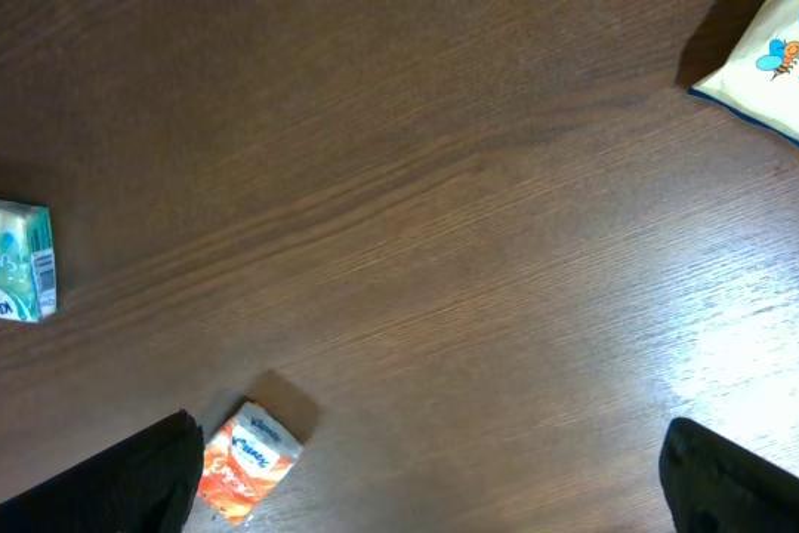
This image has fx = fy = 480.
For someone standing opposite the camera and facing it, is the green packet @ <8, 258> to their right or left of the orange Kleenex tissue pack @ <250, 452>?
right
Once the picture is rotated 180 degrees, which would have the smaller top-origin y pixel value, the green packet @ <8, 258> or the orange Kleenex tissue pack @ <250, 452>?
the orange Kleenex tissue pack
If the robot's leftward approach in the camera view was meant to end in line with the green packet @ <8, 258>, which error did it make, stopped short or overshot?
stopped short
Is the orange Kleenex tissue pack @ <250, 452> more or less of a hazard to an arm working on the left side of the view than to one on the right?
more
